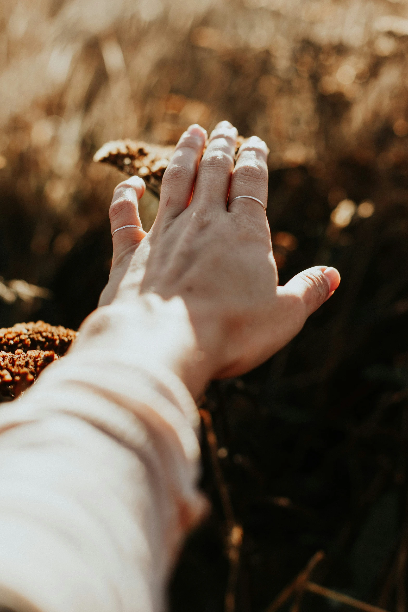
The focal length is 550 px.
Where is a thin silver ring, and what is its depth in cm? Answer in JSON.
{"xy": [249, 198], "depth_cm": 30.3}
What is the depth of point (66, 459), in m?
0.18
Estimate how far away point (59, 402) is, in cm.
18.7
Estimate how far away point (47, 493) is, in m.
0.17
